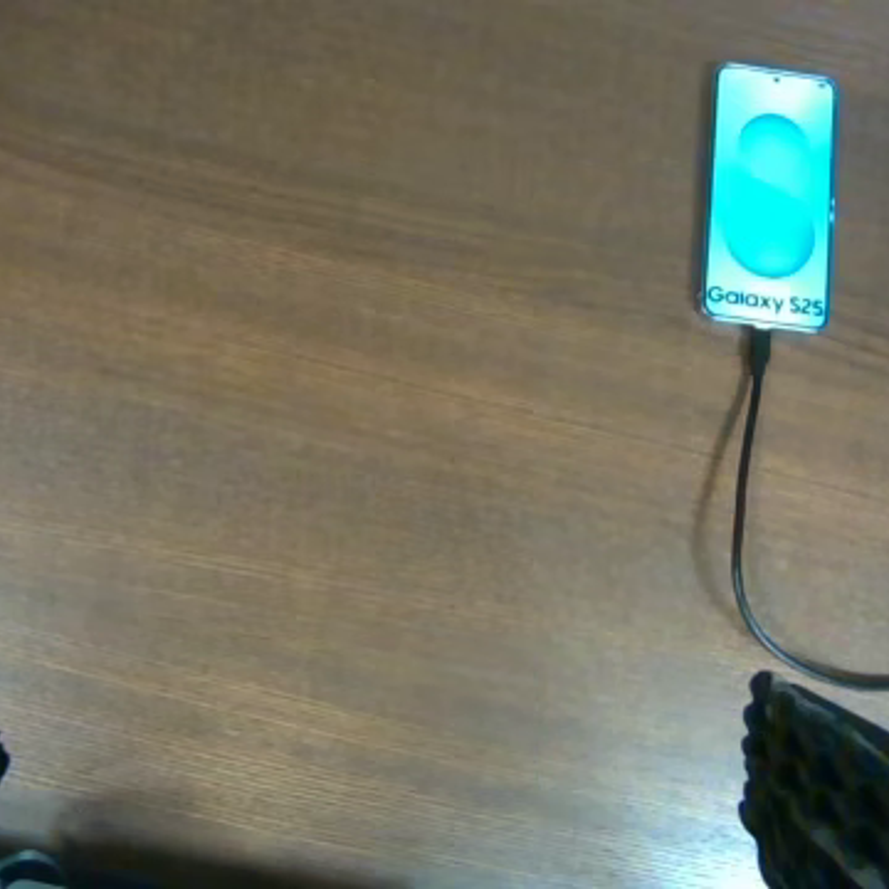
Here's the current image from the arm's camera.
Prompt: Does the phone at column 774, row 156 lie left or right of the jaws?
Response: To reach the phone at column 774, row 156, the hand has to go right.

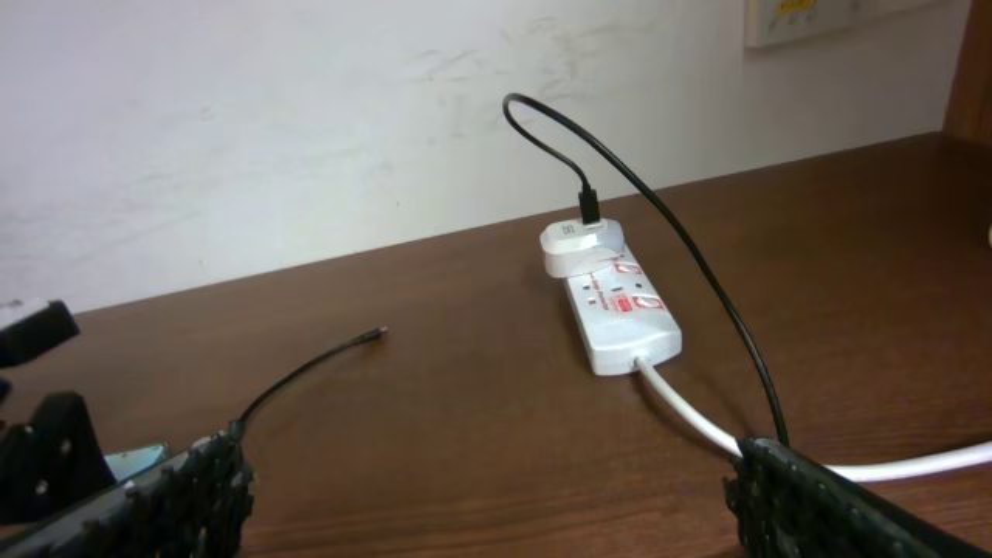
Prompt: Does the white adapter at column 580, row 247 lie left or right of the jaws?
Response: To reach the white adapter at column 580, row 247, the hand has to go right.

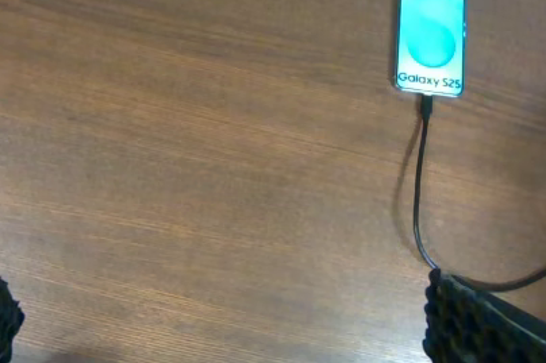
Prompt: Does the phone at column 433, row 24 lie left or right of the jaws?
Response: To reach the phone at column 433, row 24, the hand has to go right.

